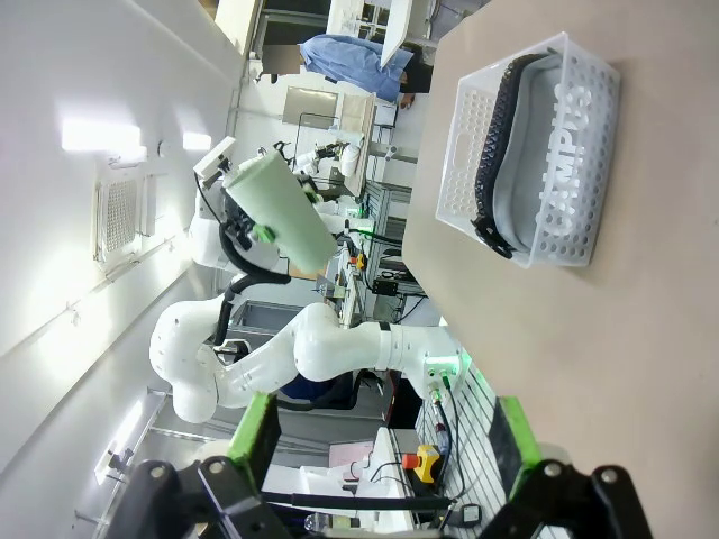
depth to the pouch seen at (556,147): 0.302 m
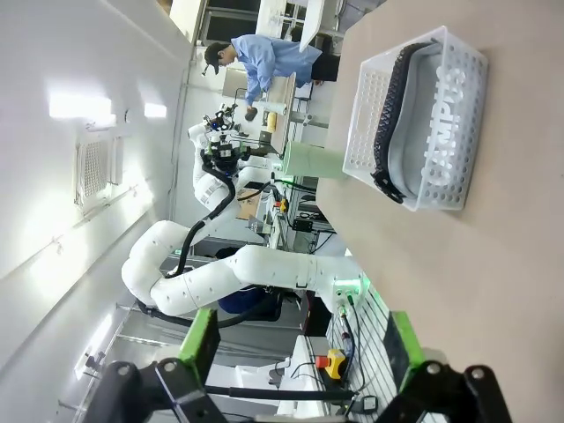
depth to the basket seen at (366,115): 0.562 m
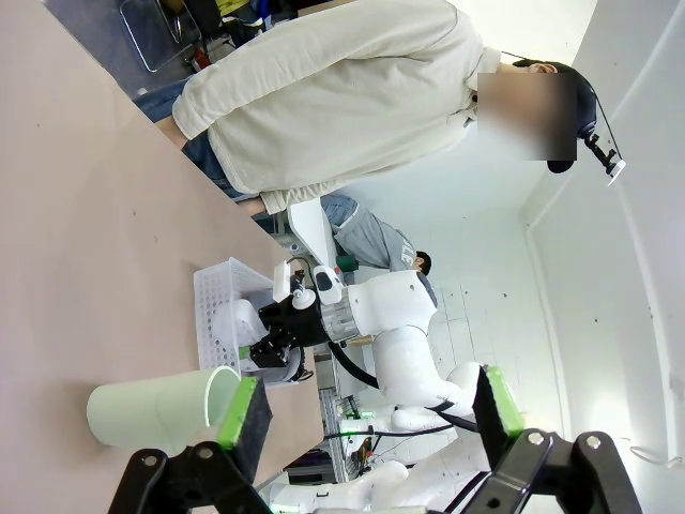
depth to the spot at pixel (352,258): 2.501 m
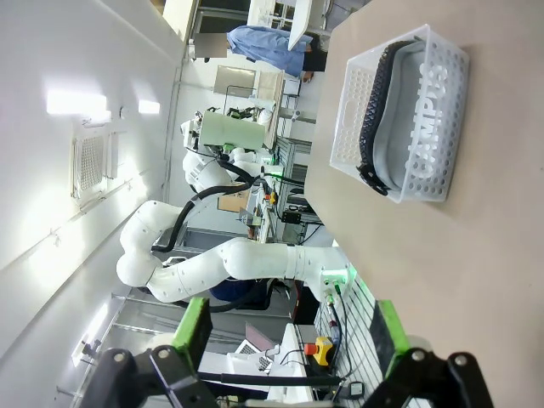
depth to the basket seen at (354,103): 0.558 m
